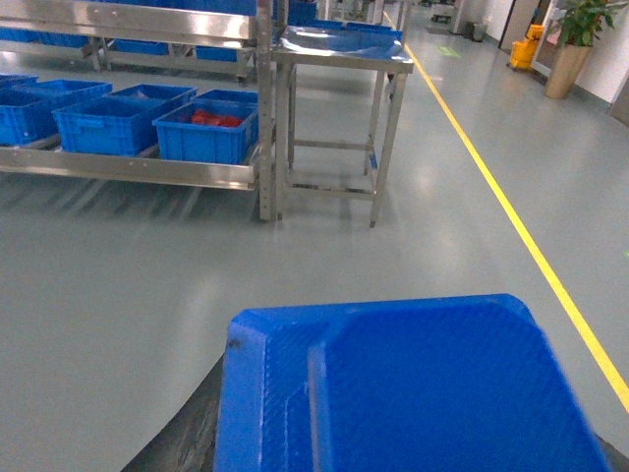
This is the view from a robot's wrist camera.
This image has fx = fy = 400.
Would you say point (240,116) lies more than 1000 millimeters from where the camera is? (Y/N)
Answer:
Y
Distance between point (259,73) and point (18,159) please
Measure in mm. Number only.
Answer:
1047
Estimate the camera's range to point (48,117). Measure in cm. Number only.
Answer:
175.5
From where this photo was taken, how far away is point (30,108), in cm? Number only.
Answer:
164.1
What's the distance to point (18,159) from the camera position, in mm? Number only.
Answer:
1600
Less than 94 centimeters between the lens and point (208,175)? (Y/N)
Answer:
N
